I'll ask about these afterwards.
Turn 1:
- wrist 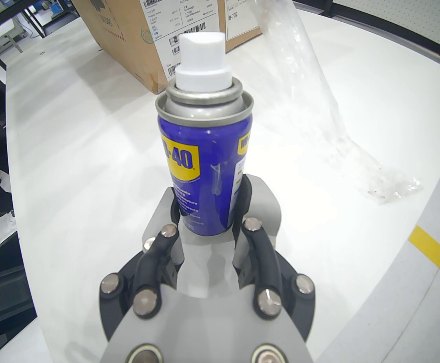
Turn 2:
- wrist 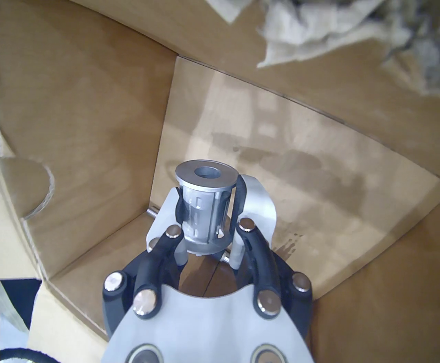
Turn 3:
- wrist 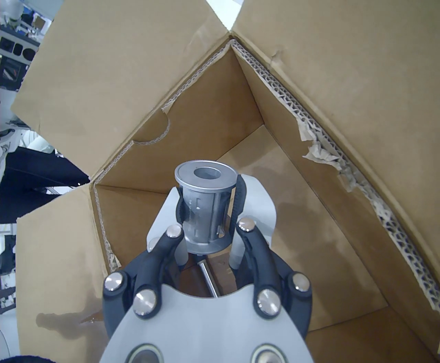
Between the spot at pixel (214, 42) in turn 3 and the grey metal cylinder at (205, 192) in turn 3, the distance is 5.1in.
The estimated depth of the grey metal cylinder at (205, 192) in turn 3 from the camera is 4.1in.
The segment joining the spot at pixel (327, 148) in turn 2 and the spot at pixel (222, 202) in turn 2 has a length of 4.7in.
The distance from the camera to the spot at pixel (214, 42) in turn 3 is 5.3in.
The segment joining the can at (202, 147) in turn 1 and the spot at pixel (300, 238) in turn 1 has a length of 4.5in.
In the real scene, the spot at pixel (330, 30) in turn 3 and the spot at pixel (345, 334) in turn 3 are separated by 11.1in, point to point.
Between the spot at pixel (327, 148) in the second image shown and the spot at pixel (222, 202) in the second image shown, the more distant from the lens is the spot at pixel (327, 148) in the second image shown.
